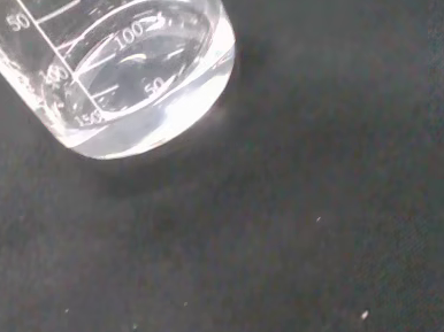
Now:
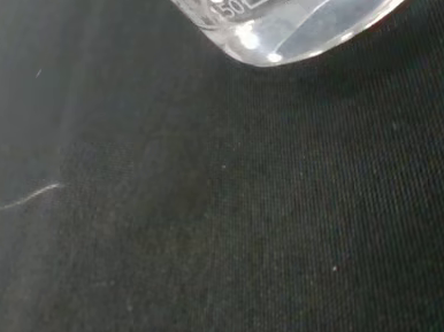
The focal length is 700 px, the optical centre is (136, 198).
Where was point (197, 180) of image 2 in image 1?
[2, 221]
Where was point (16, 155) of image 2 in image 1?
out of view
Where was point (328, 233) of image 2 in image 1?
[71, 287]
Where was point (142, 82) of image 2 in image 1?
out of view
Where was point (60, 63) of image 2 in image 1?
out of view
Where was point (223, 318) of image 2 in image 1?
out of view
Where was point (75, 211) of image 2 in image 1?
out of view
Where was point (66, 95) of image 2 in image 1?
out of view
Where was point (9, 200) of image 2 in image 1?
out of view
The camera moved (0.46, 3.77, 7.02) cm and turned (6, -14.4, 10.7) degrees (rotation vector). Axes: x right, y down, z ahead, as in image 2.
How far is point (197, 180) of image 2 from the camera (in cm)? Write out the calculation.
Same point in image 1: (2, 221)
Lens distortion: small
Corrected for the turn = (2, 221) rotated by (-6, 14.4, -10.7) degrees = (192, 302)
Shift in y = 302 − 180 = 122 px
Pixels from centre = 302 − 198 = 104 px
Depth = (focal length × move down − pixels from centre × move ahead) ÷ shift = (700 × 3.77 − 104 × 7.02) ÷ 122 = (2639 − 730.08) ÷ 122 = 1908.92 ÷ 122 = 15.6 cm
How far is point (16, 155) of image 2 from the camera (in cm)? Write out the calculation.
Same point in image 1: out of view, so can't triangulate
Estimated depth ≈ 24.6 cm
